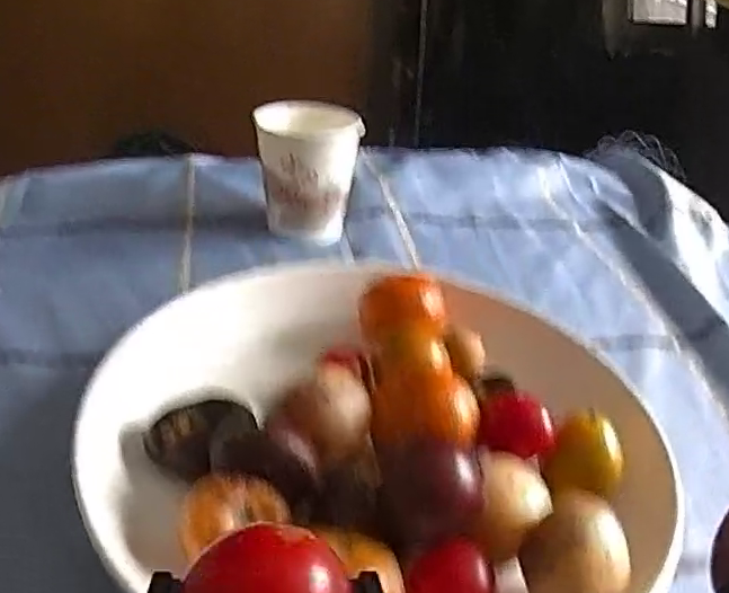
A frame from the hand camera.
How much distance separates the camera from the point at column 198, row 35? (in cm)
118.4 centimetres
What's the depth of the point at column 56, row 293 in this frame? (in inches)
16.0 inches
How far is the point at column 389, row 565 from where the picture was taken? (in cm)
21.4 centimetres
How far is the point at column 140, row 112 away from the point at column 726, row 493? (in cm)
116.2 centimetres
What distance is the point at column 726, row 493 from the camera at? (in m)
0.320 metres
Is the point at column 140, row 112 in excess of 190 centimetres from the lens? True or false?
false
